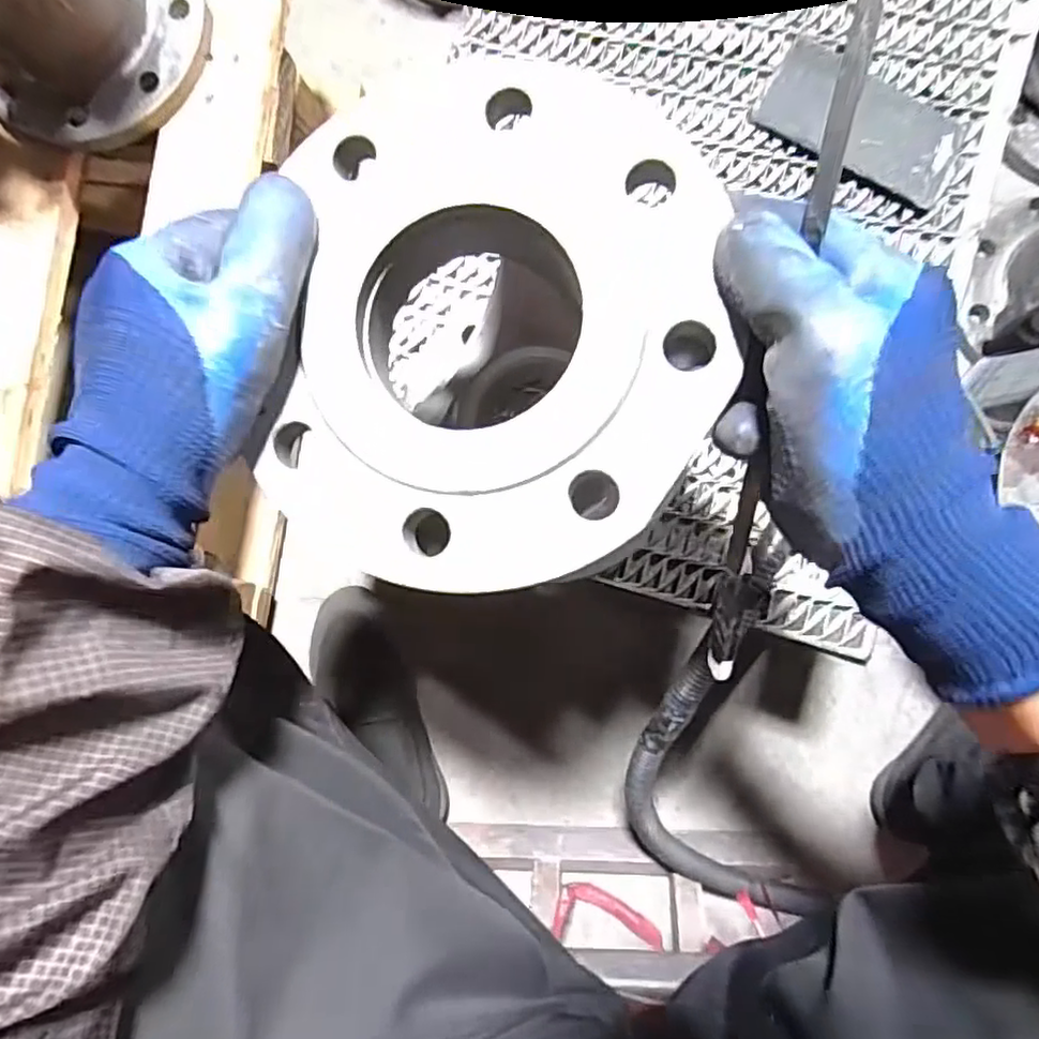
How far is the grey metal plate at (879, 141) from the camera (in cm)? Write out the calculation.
Opposite edges: (773, 76), (950, 171)
Real size ≈ 13.4 cm
Apparent size = √((950 − 773)² + (171 − 76)²) = 201 px
Focal length ≈ 690 px
Distance = focal length × real size ÷ apparent size = 690 × 13.4 ÷ 201 = 46.0 cm
